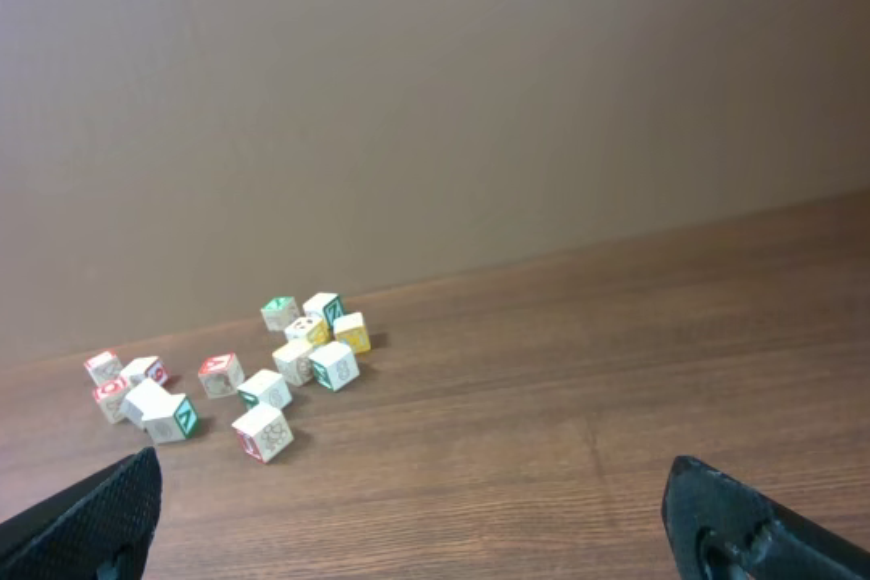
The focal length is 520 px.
Prompt: Would the gripper's fingertips need to travel 10 centimeters or less in a straight line to reach the ringed cube located at [261, 426]? Answer yes or no.
Response: No.

Prompt: Right or left: which way would the pale wooden figure-eight cube located at [221, 376] need to move to be horizontally centred in the frame?
Response: Right.

